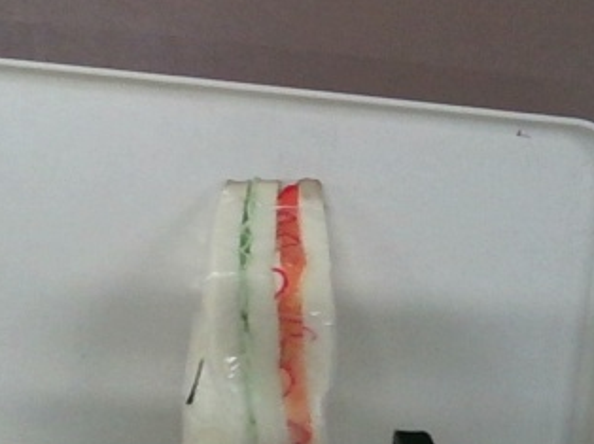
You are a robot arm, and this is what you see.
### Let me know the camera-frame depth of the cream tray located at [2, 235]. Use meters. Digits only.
0.336

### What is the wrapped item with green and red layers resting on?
It is resting on a white tray.

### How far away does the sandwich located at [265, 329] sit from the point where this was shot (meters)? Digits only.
0.297

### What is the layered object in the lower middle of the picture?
A wrapped sandwich

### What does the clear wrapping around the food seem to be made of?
It seems to be made of thin, clear plastic.

